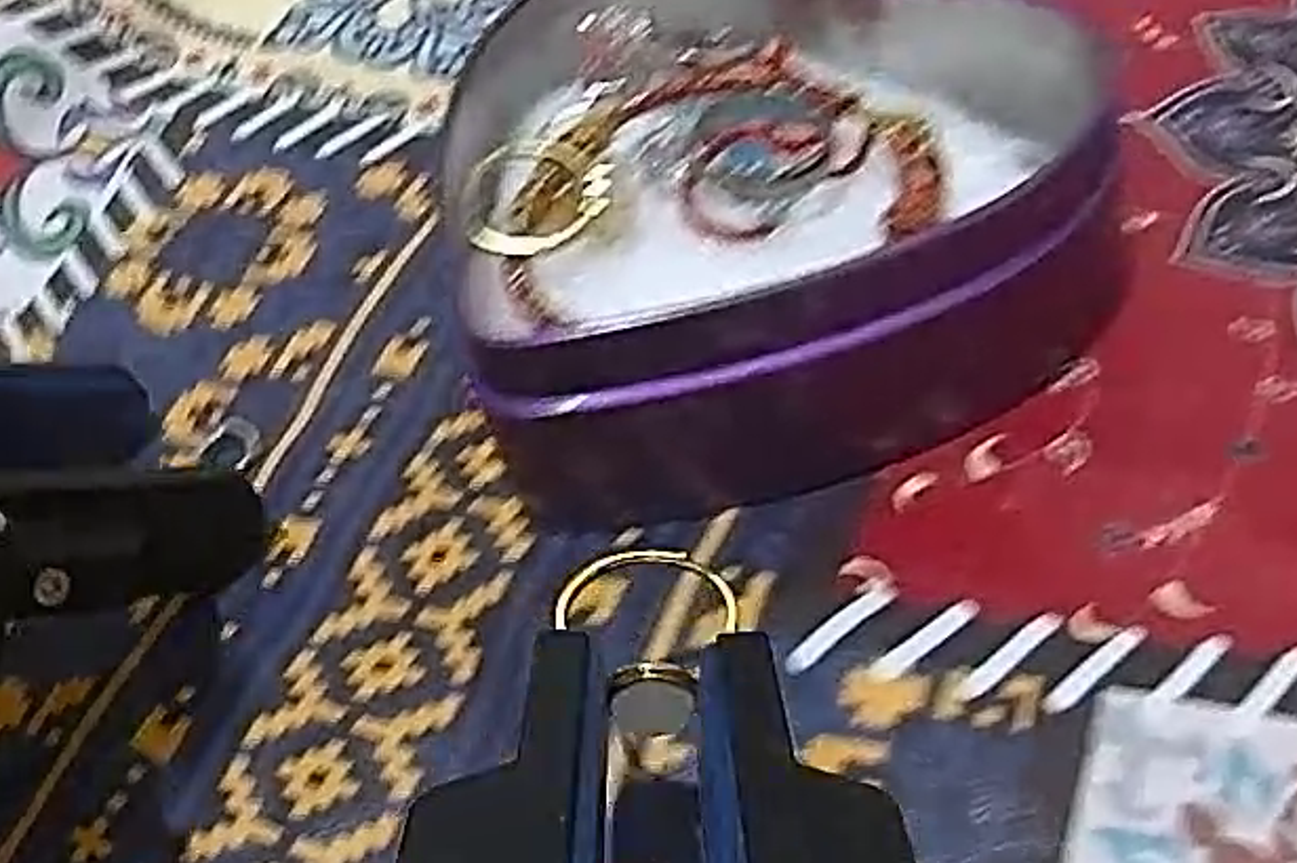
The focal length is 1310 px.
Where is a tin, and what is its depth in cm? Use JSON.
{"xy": [817, 314], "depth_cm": 15.2}
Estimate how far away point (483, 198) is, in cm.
18.6
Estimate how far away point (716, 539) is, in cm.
16.7
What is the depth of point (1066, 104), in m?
0.17
